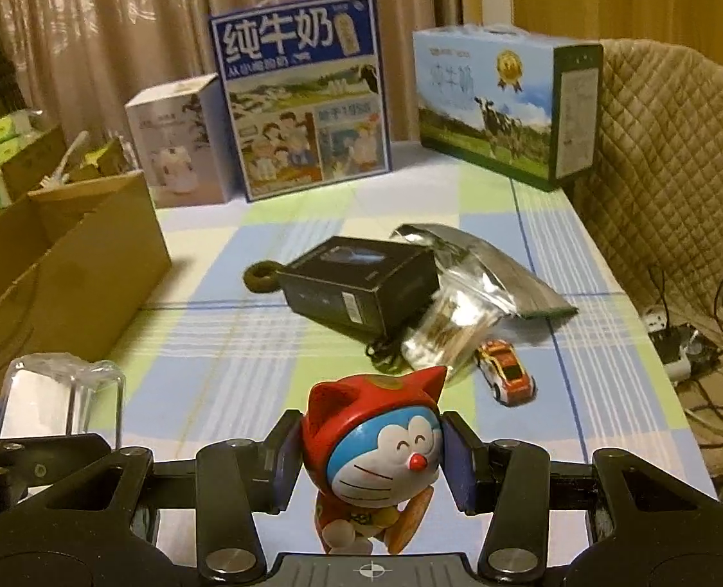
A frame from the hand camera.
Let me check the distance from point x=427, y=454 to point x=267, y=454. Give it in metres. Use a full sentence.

The actual distance between point x=427, y=454 and point x=267, y=454 is close to 0.040 metres.

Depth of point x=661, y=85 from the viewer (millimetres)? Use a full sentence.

The range from the camera to point x=661, y=85 is 653 millimetres.

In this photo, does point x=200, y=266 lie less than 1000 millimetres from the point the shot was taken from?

yes

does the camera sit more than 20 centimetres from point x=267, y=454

no

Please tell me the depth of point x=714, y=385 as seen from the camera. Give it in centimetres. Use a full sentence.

From where the picture was taken, point x=714, y=385 is about 67.8 centimetres away.

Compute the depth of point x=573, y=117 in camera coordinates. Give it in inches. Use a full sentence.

The estimated depth of point x=573, y=117 from the camera is 22.6 inches.

